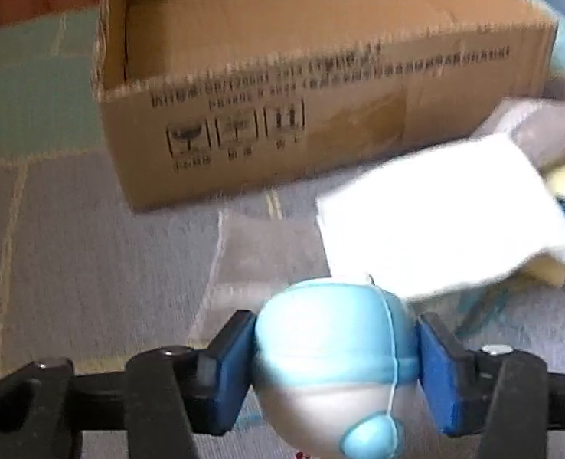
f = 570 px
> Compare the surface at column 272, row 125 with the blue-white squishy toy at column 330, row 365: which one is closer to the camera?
The blue-white squishy toy at column 330, row 365 is closer to the camera.
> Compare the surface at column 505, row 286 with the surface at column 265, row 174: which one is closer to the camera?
The surface at column 505, row 286 is closer to the camera.
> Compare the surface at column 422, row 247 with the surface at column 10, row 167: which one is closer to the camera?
The surface at column 422, row 247 is closer to the camera.
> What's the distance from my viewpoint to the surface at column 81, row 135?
Its depth is about 350 millimetres.
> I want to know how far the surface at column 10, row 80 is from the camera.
402 millimetres or so.
